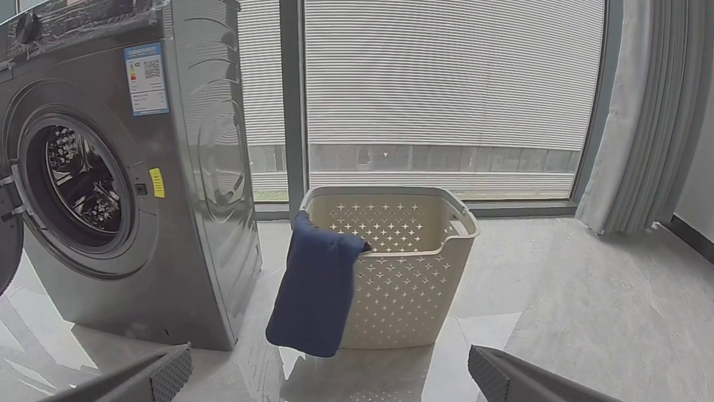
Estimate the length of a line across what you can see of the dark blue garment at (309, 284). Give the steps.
Real size ≈ 14.1 cm
Opposite edges: (283, 276), (352, 297)
Size in pixels = √((352 - 283)² + (297 - 276)²) = 72 px
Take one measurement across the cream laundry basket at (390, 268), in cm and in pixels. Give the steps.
Real size ≈ 41.3 cm
Opposite edges: (390, 187), (390, 347)
Size in pixels = 347 - 187 = 160 px
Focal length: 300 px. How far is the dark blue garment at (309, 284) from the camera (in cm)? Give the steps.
Distance from the camera = focal length · real size / size in pixels = 300 · 14.1 / 72 = 58.8 cm
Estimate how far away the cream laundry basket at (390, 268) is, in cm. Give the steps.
Distance from the camera = focal length · real size / size in pixels = 300 · 41.3 / 160 = 77.4 cm
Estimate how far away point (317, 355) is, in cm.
61.7
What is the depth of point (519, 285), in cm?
88.0
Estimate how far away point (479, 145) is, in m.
1.26
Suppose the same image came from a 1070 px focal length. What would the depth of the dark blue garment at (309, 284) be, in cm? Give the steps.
Distance from the camera = focal length · real size / size in pixels = 1070 · 14.1 / 72 = 209.5 cm
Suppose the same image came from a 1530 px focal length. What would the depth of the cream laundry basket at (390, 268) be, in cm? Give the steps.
Distance from the camera = focal length · real size / size in pixels = 1530 · 41.3 / 160 = 394.9 cm
